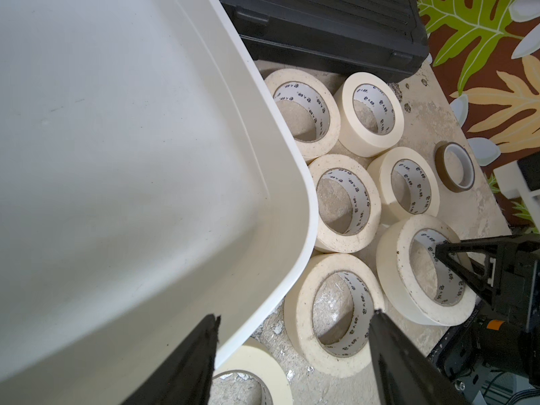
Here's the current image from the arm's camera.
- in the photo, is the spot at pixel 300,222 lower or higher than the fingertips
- Higher.
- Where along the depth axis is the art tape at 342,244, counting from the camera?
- 265 mm.
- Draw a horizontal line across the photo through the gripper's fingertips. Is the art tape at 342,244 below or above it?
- Above.
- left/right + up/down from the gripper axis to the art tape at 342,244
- Right 51 mm, then down 76 mm.
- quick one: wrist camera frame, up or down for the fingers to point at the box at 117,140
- Up.
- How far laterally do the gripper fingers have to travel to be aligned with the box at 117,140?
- Left 181 mm.
